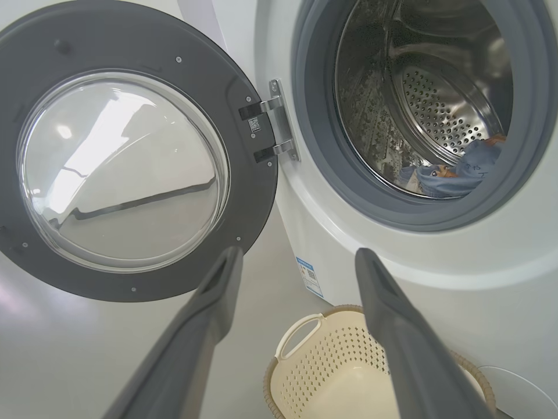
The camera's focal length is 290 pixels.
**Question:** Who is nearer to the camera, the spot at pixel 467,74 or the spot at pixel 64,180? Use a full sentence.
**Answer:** Between the spot at pixel 467,74 and the spot at pixel 64,180, the one more in the foreground is the spot at pixel 64,180.

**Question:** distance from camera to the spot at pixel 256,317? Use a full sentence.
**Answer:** From the viewpoint of this photo, the spot at pixel 256,317 is 764 mm away.

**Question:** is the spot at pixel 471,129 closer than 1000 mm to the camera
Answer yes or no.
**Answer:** yes

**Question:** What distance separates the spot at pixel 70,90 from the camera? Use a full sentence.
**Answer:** Measured from the camera, the spot at pixel 70,90 is 395 mm away.

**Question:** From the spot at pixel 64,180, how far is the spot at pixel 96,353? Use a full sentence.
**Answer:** The real-world distance between the spot at pixel 64,180 and the spot at pixel 96,353 is approximately 624 mm.

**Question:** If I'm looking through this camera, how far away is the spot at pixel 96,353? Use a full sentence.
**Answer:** The z-distance from the camera to the spot at pixel 96,353 is 780 mm.

